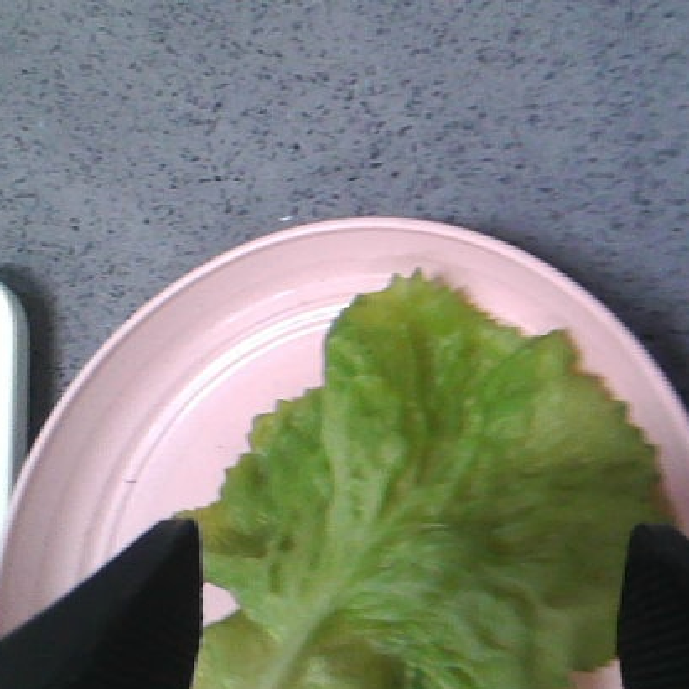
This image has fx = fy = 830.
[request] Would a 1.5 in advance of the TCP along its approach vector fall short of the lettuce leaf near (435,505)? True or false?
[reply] true
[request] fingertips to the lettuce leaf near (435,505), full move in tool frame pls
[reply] right 0.5 cm, then down 3.4 cm, then forward 8.2 cm
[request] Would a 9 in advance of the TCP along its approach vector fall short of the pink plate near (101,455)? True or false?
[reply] false
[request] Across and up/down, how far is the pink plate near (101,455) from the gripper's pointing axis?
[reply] left 9.3 cm, then down 3.9 cm
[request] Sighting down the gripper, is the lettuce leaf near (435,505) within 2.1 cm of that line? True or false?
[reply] false
